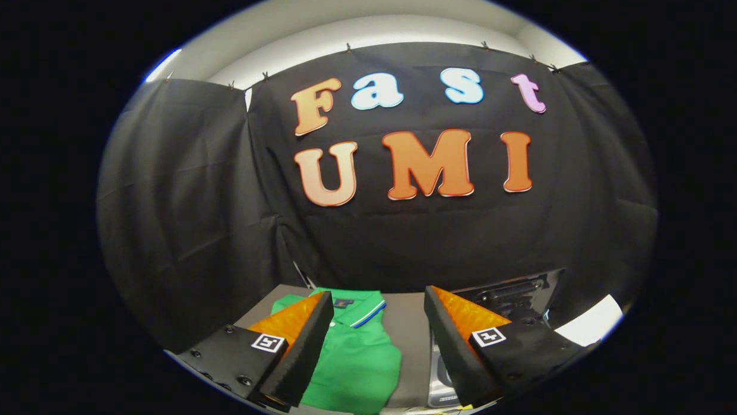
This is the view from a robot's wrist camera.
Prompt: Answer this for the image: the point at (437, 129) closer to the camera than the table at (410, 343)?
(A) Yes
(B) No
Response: B

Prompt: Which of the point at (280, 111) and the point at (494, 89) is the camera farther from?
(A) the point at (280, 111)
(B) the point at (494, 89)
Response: A

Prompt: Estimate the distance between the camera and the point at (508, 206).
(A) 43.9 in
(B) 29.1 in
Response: B

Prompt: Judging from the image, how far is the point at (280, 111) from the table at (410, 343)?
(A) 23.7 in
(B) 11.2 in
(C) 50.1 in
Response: C

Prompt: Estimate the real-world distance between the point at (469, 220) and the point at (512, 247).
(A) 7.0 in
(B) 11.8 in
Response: B

